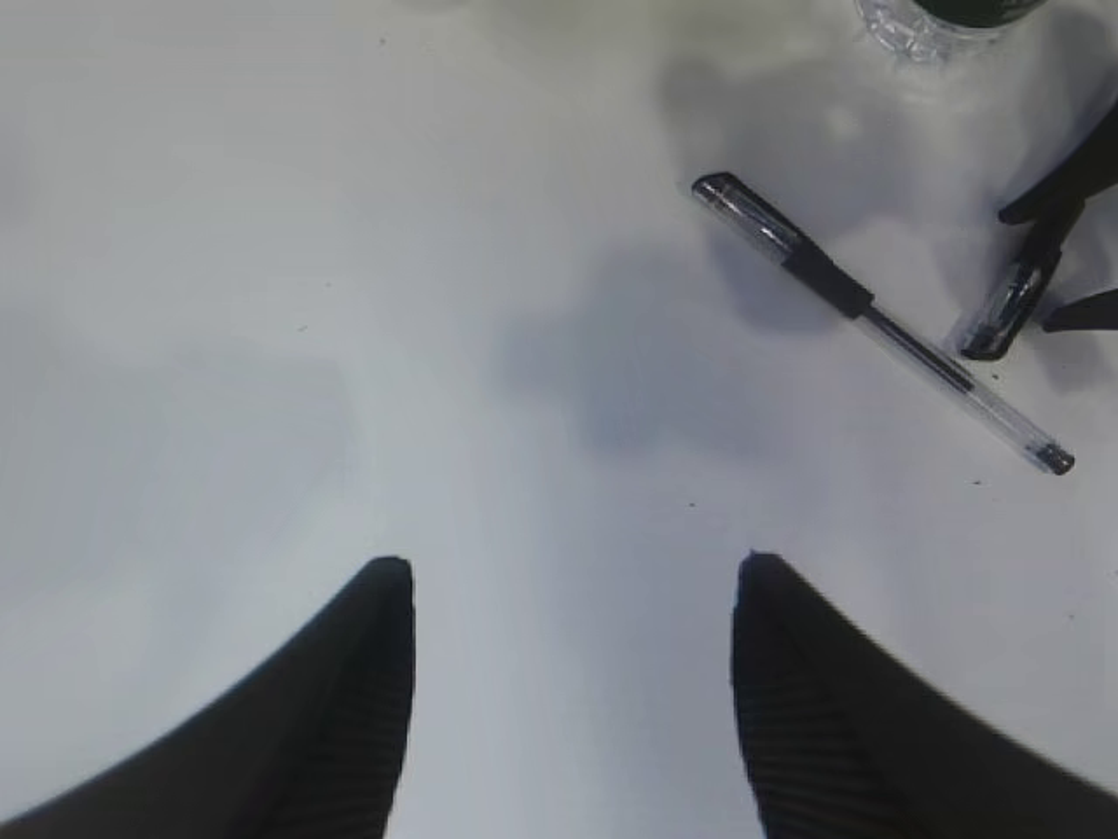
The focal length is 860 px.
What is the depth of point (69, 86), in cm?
26.9
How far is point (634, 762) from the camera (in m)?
0.258
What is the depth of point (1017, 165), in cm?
29.6
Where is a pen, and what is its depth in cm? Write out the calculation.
Pixel: (724, 193)
Edges: (704, 177), (1064, 473)
Span in the image = √((1064 − 704)² + (473 − 177)²) = 466 px
Actual span ≈ 15.2 cm
Depth = focal length × actual span ÷ span in the image = 860 × 15.2 ÷ 466 = 28.1 cm
